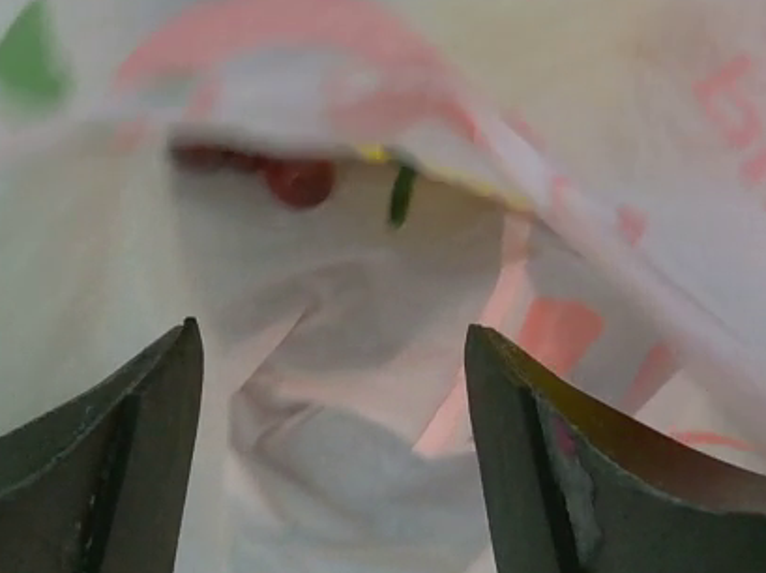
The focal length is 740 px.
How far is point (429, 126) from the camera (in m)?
0.230
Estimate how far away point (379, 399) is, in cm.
26.5
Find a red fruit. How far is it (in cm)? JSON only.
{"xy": [302, 184], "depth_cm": 23.1}
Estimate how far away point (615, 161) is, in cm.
24.0
